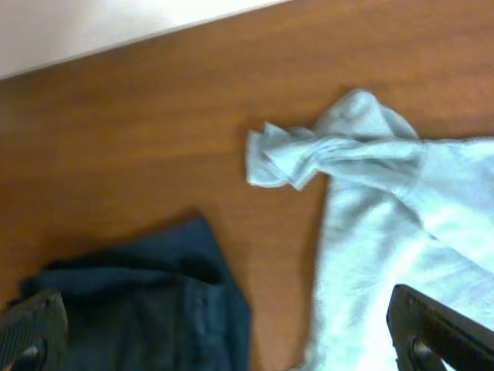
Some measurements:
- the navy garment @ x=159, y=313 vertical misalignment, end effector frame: 18.1 cm down
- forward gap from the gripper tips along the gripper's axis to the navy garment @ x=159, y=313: 16.5 cm
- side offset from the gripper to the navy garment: 6.8 cm to the left
